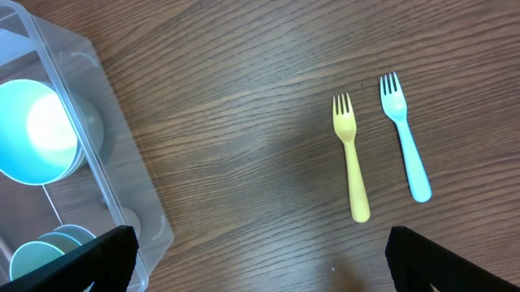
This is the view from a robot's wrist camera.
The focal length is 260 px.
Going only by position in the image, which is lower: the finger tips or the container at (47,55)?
the finger tips
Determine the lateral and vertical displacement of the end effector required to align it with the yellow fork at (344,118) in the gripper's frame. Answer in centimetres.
10.0 to the right, 2.9 down
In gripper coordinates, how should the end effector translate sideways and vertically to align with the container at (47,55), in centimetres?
19.8 to the left, 4.6 up
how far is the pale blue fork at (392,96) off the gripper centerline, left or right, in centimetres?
15.2 to the right
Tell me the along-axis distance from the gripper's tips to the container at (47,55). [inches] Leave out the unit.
7.2
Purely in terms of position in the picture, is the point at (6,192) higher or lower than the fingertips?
higher
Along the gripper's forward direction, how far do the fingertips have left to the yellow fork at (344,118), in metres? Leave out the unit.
0.223
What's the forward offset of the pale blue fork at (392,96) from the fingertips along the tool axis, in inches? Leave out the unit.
8.8
